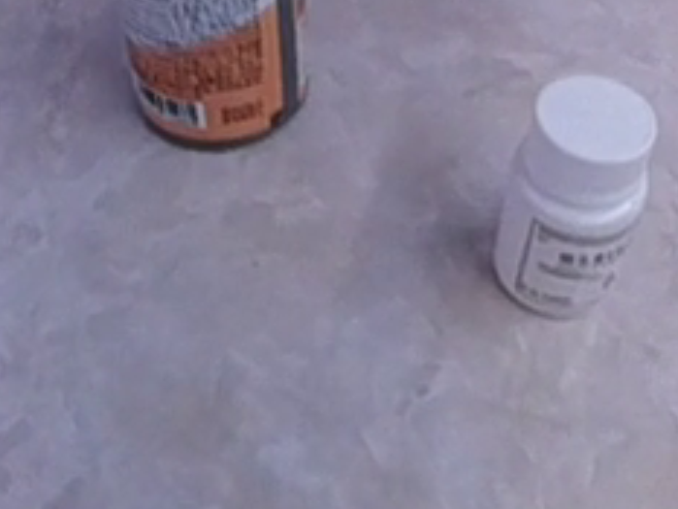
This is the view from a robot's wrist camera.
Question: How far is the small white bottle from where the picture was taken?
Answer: 22.2 cm

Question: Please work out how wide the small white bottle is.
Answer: 3.2 cm

